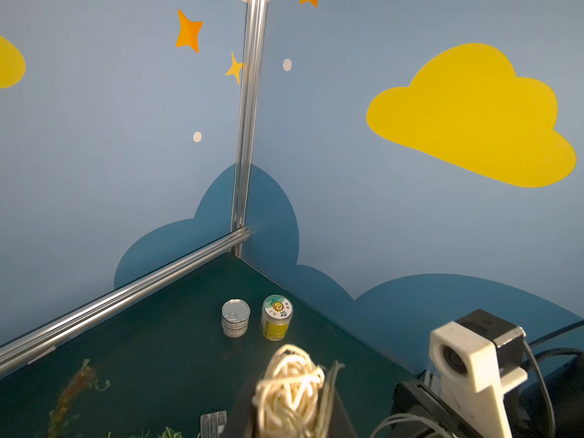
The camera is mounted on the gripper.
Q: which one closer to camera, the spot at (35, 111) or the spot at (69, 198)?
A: The spot at (35, 111).
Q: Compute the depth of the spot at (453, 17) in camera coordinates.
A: About 43.7 centimeters.
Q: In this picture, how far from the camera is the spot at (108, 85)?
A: About 42.6 centimeters.
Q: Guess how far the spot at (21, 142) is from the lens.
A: About 36.2 centimeters.
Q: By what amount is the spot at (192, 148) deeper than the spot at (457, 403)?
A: About 42.1 centimeters.
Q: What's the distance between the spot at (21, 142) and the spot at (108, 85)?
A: About 15.3 centimeters.
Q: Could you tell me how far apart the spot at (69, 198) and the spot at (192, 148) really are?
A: About 26.9 centimeters.
